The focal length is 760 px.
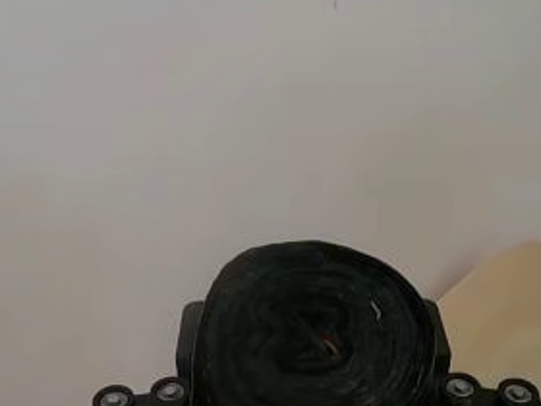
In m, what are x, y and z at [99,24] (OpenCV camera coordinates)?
(-0.060, -0.063, 0.277)

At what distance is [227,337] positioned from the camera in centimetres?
15.4

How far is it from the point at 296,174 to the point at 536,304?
0.823ft

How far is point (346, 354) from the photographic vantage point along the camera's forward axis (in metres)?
0.151

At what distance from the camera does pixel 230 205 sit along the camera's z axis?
34.8cm

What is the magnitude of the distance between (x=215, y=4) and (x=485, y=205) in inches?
10.82

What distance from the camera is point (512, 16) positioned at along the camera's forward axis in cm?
47.4

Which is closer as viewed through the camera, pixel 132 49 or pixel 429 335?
pixel 429 335

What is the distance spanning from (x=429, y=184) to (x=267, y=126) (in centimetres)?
14.6

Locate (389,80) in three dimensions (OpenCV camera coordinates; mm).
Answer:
(63, -64, 404)

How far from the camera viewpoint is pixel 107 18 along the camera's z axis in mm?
278

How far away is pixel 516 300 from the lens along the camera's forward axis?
525mm

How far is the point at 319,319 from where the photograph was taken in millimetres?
155

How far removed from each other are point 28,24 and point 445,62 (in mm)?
253

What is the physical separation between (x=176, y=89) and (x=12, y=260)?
0.303 feet

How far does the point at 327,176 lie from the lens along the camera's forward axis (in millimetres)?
390

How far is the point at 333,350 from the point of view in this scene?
151 mm

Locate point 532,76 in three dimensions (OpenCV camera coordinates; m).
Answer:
(0.176, -0.084, 0.513)

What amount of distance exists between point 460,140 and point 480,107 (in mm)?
25
